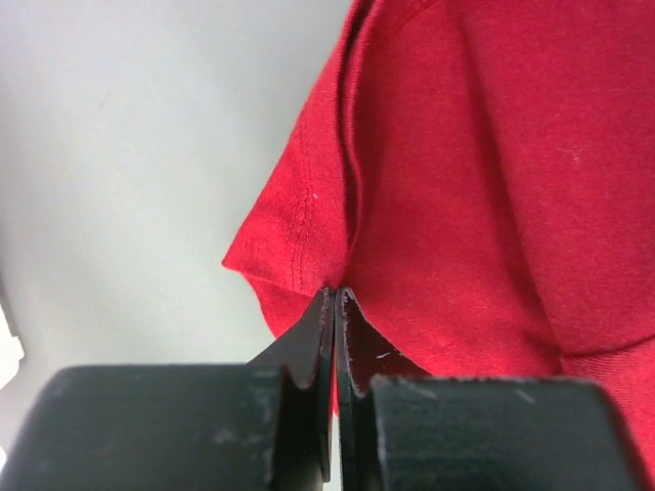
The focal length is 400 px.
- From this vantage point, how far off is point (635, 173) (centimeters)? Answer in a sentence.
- In camera coordinates, point (635, 173) has a depth of 9.8 centimeters.
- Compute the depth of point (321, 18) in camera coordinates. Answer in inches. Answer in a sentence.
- The z-distance from the camera to point (321, 18) is 5.1 inches.
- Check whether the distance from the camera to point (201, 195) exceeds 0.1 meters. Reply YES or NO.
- YES
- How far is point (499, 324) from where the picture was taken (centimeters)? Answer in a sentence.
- Looking through the camera, point (499, 324) is about 13.1 centimeters away.
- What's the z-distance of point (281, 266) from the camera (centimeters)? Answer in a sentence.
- Along the camera's viewing axis, point (281, 266) is 14.5 centimeters out.
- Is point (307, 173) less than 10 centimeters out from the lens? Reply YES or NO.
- NO
